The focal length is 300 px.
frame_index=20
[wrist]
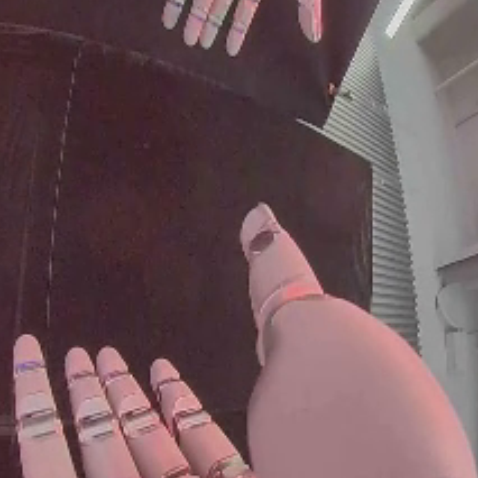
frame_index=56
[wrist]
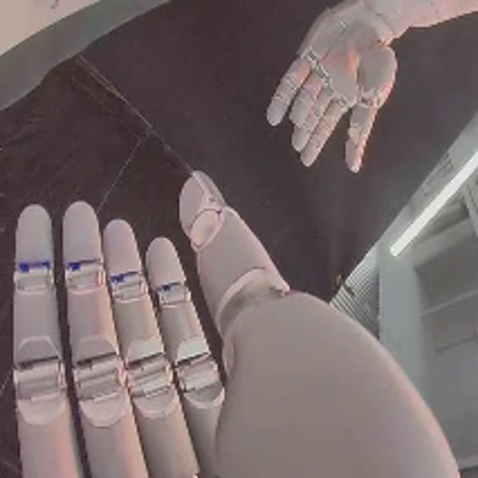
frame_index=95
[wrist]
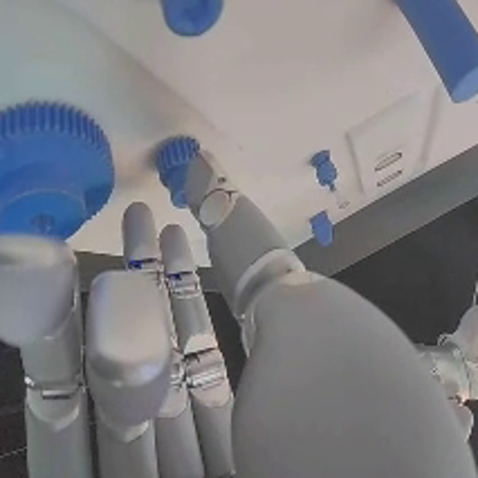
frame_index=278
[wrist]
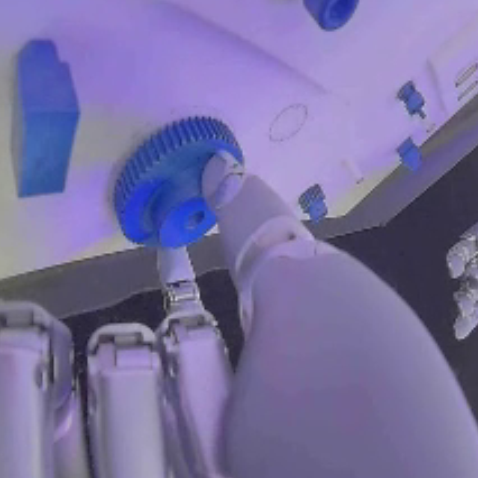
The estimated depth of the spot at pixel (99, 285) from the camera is 19.0 cm.
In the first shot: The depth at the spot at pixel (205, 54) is 92.6 cm.
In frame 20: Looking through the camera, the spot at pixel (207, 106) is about 93.6 cm away.
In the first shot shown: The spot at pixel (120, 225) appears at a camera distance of 76.6 cm.
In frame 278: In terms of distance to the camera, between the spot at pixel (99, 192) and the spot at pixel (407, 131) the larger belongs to the spot at pixel (407, 131).
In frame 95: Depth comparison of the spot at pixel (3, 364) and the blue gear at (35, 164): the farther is the spot at pixel (3, 364).
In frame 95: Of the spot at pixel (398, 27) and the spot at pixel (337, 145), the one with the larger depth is the spot at pixel (337, 145).
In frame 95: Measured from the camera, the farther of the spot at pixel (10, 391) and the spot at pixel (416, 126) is the spot at pixel (10, 391).
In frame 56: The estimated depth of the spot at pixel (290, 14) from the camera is 85.2 cm.
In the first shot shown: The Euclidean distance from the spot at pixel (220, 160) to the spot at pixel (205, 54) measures 28.9 cm.
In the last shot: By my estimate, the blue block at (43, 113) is 5.2 cm from the camera.
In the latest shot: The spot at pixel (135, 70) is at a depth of 8.5 cm.
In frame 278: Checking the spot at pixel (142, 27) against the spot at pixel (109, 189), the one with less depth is the spot at pixel (142, 27).
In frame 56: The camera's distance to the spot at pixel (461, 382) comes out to 211.6 cm.
